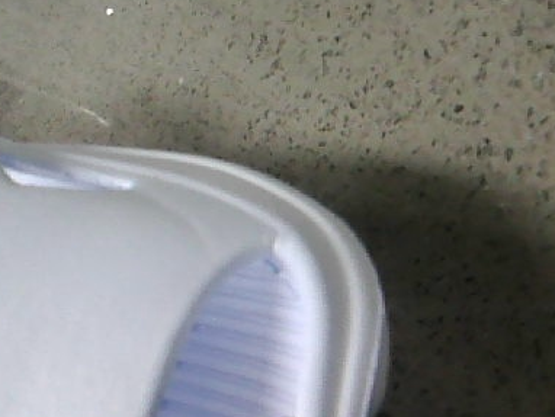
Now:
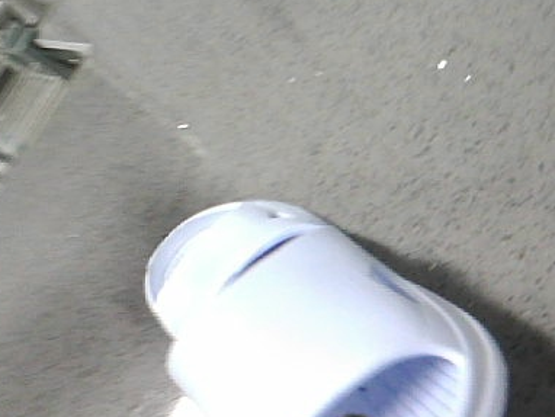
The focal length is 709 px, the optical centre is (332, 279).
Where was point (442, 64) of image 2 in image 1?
out of view
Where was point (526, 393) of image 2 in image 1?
[463, 407]
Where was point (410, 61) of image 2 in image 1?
out of view
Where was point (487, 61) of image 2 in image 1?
out of view
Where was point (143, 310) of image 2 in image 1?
out of view
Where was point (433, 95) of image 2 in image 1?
out of view
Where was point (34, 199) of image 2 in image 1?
out of view
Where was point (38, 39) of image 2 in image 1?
out of view
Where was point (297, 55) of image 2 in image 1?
out of view
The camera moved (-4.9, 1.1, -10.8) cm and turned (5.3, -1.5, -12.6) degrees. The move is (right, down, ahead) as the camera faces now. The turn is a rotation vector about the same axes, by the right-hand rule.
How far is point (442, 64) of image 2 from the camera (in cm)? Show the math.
Match in image 1: out of view, so can't triangulate
Depth by eye: about 41.2 cm
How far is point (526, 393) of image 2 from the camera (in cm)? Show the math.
Match in image 1: (463, 407)
Lens distortion: small
With the camera's turn undone = (463, 407) rotated by (-5.3, 1.5, 12.6) degrees = (446, 505)
Shift in y = 505 - 393 = 112 px
Pixels from centre = 505 - 279 = 226 px
Depth = (focal length * move down - pixels from centre * move ahead) / shift = (709 * 1.1 - 226 * (-10.8)) / 112 = (779.9 - (-2440.8)) / 112 = 3220.7 / 112 = 28.8 cm
